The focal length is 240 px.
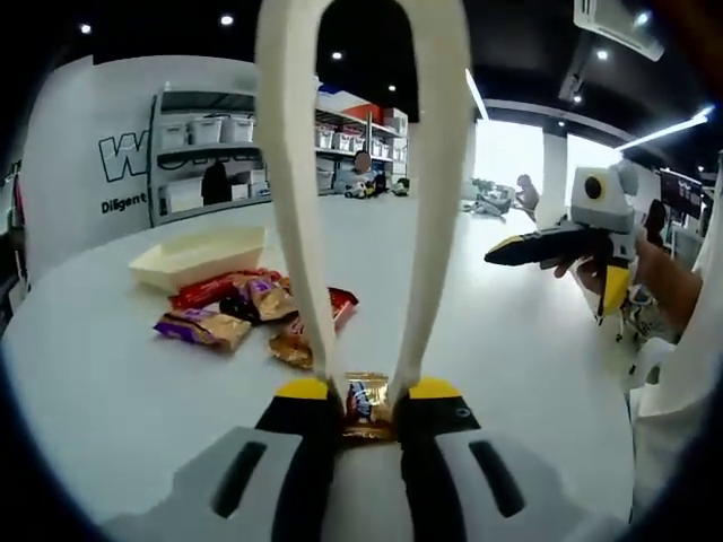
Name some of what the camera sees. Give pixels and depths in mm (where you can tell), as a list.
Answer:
- small gold-wrapped candy [365, 407]: 98 mm
- container [199, 256]: 292 mm
- counter [101, 374]

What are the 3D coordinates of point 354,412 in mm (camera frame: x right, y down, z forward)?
(-6, 65, 96)

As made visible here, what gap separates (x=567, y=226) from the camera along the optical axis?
18.9 cm

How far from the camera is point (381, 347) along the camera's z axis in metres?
0.157

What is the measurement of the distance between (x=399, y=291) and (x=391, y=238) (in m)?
0.209

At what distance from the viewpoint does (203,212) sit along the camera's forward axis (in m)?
1.666

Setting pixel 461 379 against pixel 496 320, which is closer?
pixel 461 379

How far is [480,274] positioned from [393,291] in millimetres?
128

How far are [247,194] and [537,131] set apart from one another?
5488mm

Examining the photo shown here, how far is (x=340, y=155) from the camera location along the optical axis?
295.3 centimetres

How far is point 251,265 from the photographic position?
0.800 ft

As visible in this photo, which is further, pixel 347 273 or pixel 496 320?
pixel 347 273

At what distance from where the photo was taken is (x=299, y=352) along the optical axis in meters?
0.133

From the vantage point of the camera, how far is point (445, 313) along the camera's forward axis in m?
0.199

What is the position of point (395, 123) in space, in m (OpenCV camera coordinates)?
(0.580, -2.897, 3.997)

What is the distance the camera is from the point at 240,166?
89.30 inches

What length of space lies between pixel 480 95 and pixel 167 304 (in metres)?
4.888

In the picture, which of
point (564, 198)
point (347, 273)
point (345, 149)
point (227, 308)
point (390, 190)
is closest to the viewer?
point (227, 308)
